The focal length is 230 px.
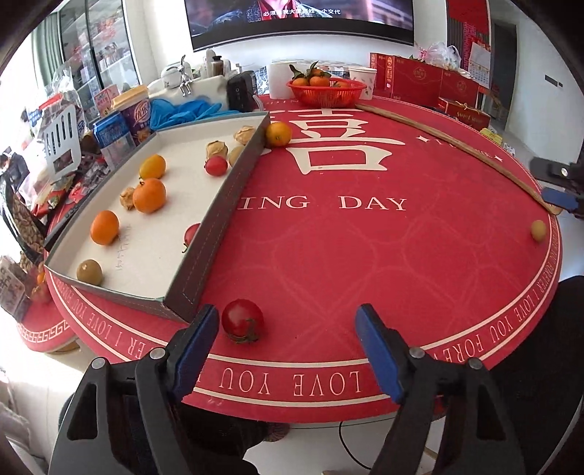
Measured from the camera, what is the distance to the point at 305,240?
16.6 centimetres

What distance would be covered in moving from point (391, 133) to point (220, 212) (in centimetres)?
29.2

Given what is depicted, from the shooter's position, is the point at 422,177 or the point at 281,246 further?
the point at 422,177

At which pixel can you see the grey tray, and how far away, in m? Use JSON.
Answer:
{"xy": [215, 205], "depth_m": 0.152}

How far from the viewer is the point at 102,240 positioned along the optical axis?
0.168m

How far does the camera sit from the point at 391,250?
0.501ft

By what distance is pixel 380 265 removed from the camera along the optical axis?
0.146 m

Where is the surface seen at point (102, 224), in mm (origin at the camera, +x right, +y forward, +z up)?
(-180, 163, 25)

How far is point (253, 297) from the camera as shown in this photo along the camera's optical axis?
14.0 centimetres

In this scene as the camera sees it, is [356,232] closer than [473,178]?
Yes

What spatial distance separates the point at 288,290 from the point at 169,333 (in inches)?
3.34

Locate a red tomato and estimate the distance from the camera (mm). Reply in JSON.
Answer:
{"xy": [243, 320], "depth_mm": 112}

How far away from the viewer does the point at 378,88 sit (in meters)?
1.203

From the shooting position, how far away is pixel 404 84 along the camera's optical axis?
1.033 metres

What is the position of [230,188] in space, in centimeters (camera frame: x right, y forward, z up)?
(-4.6, 17.5, 5.0)

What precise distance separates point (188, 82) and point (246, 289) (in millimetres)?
393

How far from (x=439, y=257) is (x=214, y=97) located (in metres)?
0.422

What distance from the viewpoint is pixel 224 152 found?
0.799 ft
